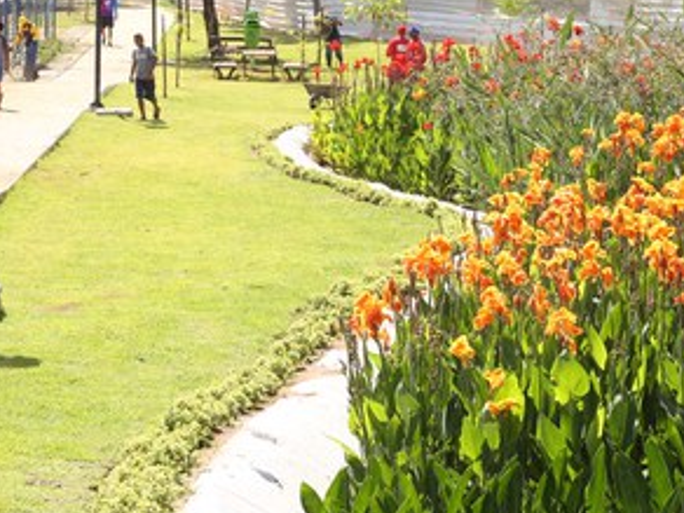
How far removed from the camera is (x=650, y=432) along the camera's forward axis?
6903mm

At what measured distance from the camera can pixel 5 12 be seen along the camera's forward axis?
3642 centimetres

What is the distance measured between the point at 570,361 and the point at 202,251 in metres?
8.74

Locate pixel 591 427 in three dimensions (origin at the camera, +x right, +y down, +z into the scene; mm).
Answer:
(771, 528, 6702)

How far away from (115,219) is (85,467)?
8.46 metres

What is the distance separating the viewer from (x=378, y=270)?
1461cm

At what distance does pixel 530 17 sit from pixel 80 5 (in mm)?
34121

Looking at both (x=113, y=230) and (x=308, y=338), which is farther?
(x=113, y=230)

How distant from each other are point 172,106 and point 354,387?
2248 cm

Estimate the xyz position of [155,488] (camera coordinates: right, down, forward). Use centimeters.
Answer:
(-73, 91, 853)

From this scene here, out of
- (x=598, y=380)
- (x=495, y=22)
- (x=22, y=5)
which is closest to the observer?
(x=598, y=380)

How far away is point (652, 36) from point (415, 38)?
12.5ft

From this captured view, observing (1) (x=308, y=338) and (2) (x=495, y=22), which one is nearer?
(1) (x=308, y=338)

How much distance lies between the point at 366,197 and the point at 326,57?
914 inches

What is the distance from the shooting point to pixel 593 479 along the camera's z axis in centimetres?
625

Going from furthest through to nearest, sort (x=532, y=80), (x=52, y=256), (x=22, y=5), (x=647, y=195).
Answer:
(x=22, y=5) → (x=532, y=80) → (x=52, y=256) → (x=647, y=195)

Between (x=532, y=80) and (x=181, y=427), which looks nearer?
(x=181, y=427)

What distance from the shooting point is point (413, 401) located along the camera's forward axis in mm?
7132

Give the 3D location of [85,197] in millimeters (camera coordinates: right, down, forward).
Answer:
(-2205, -503, 18817)

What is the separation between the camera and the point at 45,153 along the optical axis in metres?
22.4

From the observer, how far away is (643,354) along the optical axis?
7228 millimetres

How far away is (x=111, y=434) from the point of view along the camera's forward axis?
379 inches

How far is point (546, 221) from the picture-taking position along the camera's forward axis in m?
8.67
